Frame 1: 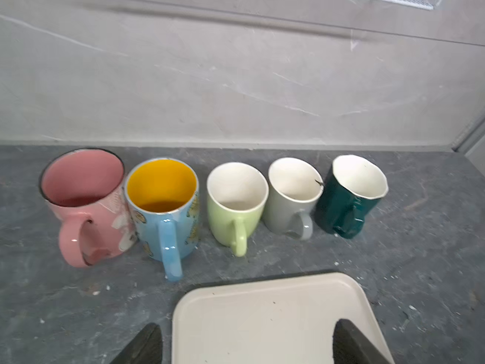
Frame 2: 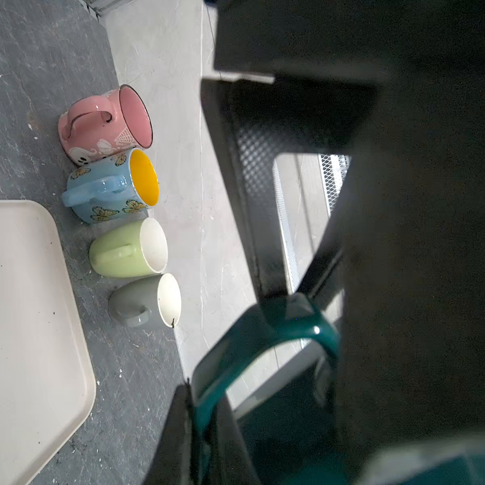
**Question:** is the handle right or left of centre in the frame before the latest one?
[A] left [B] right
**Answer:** [A] left

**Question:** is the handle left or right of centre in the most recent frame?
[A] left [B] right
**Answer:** [A] left

